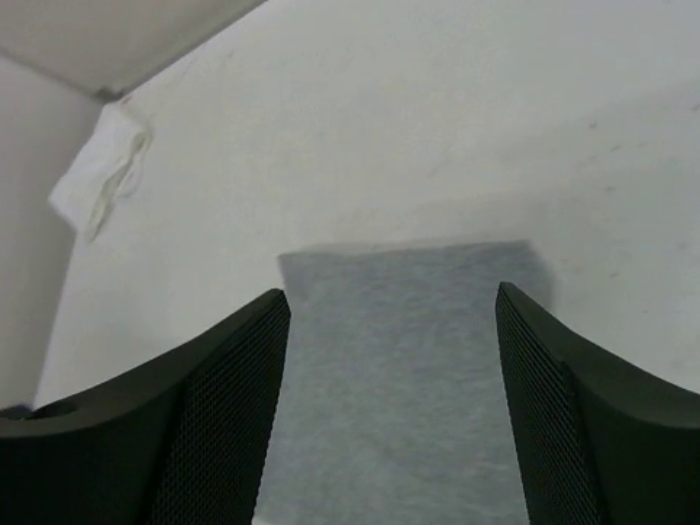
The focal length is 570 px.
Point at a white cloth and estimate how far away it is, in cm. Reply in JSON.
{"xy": [103, 173], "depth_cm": 69.6}
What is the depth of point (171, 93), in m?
0.685
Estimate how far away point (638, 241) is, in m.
0.281
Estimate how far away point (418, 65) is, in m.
0.422
